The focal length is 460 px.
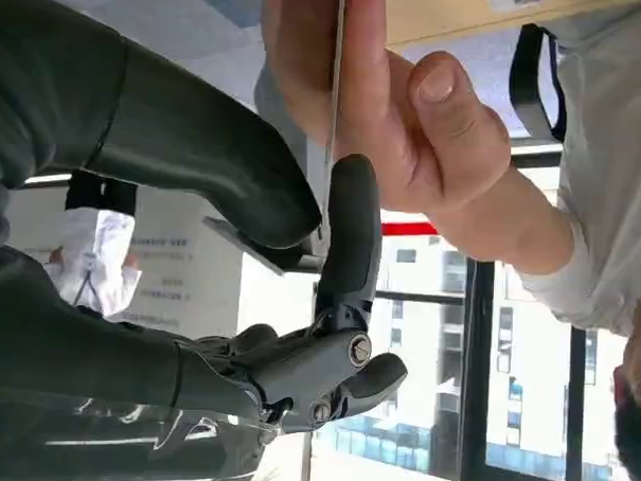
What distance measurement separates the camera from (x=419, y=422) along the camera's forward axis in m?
3.364

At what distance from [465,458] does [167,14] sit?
2.991m

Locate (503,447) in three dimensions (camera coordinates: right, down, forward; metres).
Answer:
(1.215, 1.376, 2.979)

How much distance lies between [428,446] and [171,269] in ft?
7.389

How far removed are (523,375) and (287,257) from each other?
8.274 feet

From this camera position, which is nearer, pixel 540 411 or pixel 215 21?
pixel 215 21

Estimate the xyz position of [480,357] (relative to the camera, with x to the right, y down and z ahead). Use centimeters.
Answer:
(107.8, 79.0, 305.2)

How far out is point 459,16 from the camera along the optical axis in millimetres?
503

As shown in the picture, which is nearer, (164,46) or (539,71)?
(539,71)

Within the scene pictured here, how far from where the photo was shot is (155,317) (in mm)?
3212

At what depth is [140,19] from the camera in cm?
189.5

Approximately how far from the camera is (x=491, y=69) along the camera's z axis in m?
2.155

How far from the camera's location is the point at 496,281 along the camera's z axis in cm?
322.0

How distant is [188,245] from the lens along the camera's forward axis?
3176 mm

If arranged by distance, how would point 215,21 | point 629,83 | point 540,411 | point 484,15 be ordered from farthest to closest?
point 540,411
point 215,21
point 629,83
point 484,15

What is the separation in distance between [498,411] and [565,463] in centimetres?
47.5

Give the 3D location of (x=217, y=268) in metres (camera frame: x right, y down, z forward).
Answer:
(-0.674, 0.187, 3.020)

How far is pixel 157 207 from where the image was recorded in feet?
11.024

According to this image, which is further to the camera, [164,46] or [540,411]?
[540,411]

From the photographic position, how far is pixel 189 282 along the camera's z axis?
3118mm

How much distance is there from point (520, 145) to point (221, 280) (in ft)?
6.979

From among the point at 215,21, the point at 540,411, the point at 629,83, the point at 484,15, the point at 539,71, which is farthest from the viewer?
the point at 540,411

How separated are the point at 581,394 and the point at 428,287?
1218 millimetres
